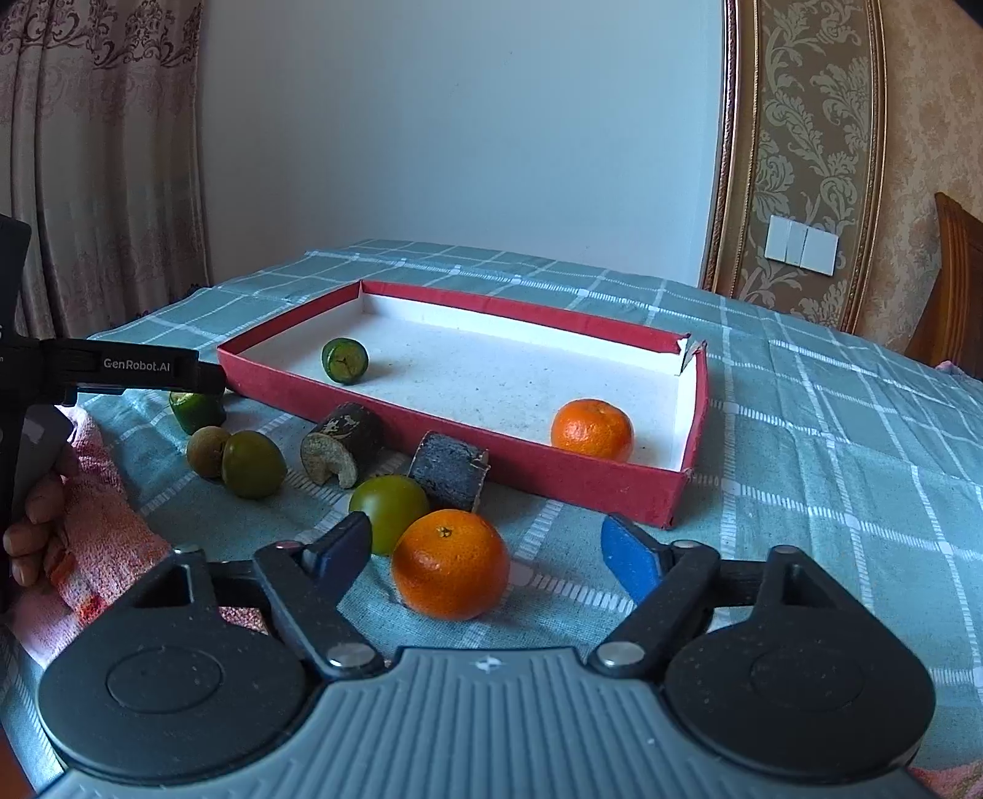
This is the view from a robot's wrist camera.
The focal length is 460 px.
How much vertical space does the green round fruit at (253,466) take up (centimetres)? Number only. 3.0
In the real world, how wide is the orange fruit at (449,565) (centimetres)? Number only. 4.3
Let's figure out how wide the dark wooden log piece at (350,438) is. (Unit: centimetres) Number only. 3.3
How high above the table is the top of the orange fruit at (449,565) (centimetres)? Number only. 3.5
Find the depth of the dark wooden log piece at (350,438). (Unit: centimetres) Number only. 22.3
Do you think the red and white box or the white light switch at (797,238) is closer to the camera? red and white box
